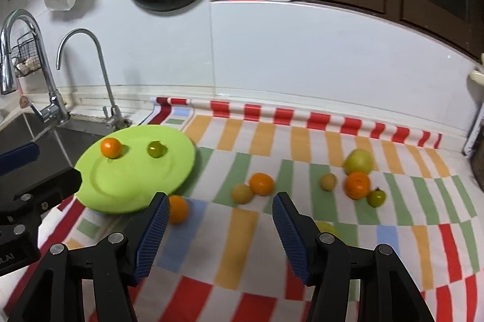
To end up at the orange at pixel (261, 183), should the lime-green plate at pixel (123, 183) be nudged left or right? Answer: right
Do you think the orange at pixel (261, 183) is too wide for the gripper fingers if they open to 2 cm? Reply YES or NO. Answer: YES
From the viewpoint of the camera, is the large green apple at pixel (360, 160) to the right or left of the orange at pixel (261, 183)? Answer: right
